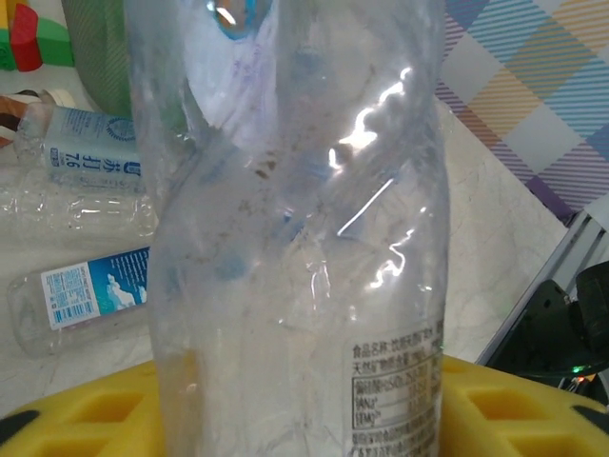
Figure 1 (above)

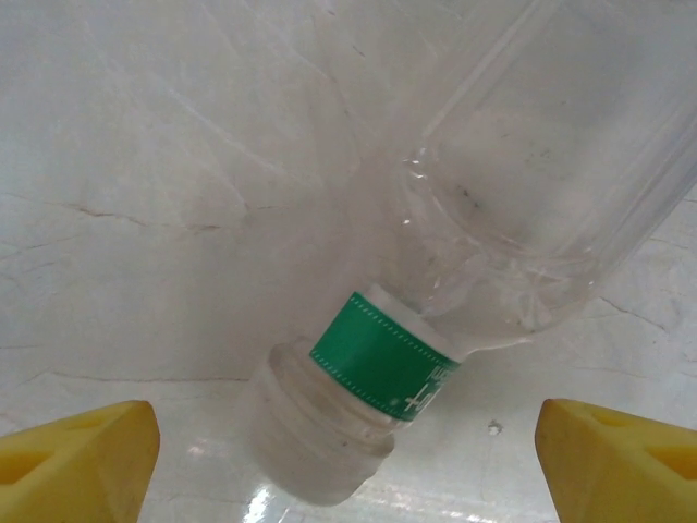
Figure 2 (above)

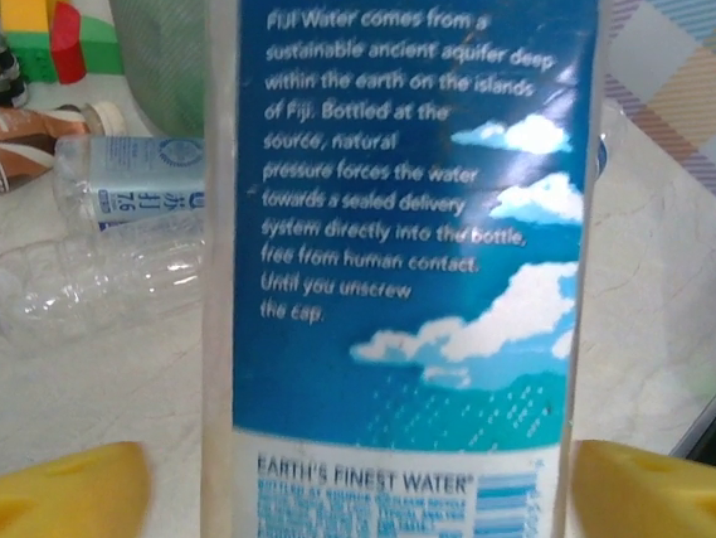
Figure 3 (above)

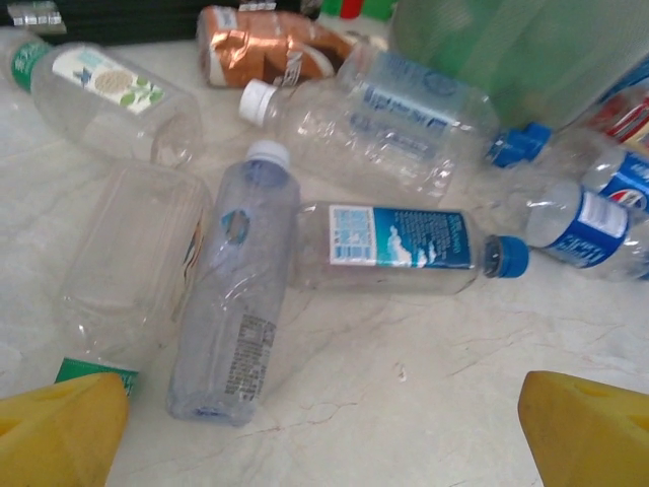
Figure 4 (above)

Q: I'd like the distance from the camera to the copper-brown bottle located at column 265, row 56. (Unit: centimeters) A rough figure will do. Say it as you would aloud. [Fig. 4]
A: thirty-one centimetres
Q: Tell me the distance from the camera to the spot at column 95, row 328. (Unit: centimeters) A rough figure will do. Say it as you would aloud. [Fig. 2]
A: fourteen centimetres
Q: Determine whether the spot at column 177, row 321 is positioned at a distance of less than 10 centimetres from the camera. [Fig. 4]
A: nope
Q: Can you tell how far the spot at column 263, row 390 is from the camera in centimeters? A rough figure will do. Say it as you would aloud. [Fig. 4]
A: twenty-five centimetres
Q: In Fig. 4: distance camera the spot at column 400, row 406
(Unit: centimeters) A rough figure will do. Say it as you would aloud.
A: twenty-six centimetres
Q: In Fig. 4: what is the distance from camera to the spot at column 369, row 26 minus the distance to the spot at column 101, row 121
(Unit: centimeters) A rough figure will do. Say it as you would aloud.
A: sixteen centimetres
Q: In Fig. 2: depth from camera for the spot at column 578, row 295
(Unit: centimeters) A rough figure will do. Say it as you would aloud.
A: fourteen centimetres
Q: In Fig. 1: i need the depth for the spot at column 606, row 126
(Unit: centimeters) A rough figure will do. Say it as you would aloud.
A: fifty-six centimetres
